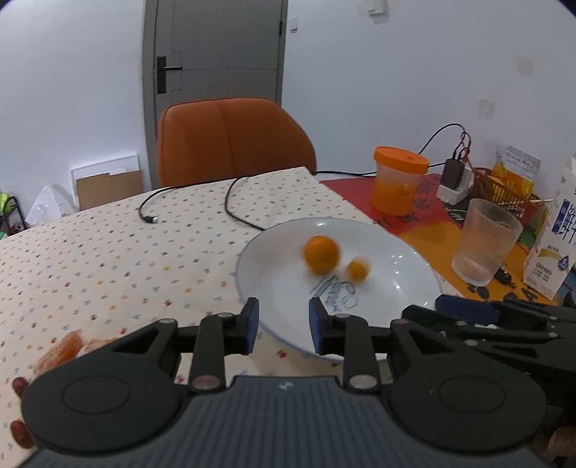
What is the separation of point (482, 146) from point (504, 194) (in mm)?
224

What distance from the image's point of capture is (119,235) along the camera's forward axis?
342 millimetres

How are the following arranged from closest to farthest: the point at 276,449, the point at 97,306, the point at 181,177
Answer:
the point at 276,449 < the point at 97,306 < the point at 181,177

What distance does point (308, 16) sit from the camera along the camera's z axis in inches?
43.98

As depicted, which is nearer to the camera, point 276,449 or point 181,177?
point 276,449

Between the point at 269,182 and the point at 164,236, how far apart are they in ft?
0.791

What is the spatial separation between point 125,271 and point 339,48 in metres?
1.290

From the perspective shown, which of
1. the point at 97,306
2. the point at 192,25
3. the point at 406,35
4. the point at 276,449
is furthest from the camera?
the point at 192,25

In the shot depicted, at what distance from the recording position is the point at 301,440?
0.041 m

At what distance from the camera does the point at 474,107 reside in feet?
1.916

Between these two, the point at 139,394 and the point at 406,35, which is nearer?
the point at 139,394

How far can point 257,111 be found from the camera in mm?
688

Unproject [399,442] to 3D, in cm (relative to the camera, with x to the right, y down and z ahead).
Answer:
(2.2, 3.9, 3.8)

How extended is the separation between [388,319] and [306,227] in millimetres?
147

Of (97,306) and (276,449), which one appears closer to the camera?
(276,449)

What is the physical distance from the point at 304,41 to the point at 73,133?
1.453 meters

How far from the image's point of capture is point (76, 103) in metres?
1.032

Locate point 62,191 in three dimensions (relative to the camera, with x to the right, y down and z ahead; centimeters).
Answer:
(-136.5, -30.2, 119.7)

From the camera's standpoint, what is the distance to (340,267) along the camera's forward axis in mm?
309

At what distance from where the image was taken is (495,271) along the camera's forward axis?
0.288 metres

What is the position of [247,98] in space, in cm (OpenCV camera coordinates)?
(-10.9, -41.1, 69.5)

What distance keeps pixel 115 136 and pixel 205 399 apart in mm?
1703

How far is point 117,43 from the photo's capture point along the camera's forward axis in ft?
3.180
